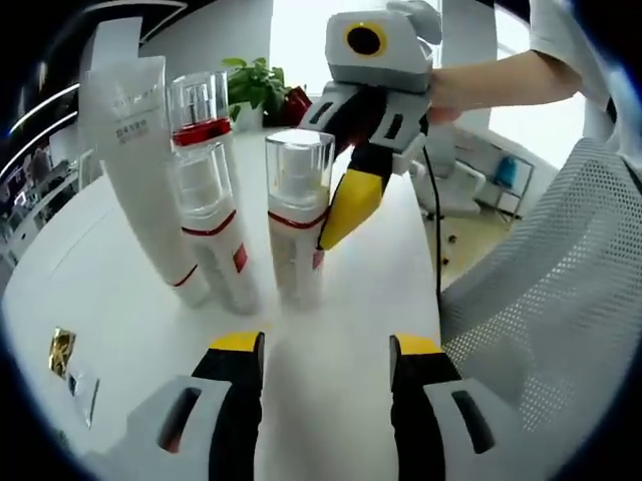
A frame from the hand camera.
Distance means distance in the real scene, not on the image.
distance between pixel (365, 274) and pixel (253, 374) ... 14.1 centimeters
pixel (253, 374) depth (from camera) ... 6.8 centimeters
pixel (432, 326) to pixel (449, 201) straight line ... 130.5 centimeters
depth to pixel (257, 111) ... 72.7 centimeters
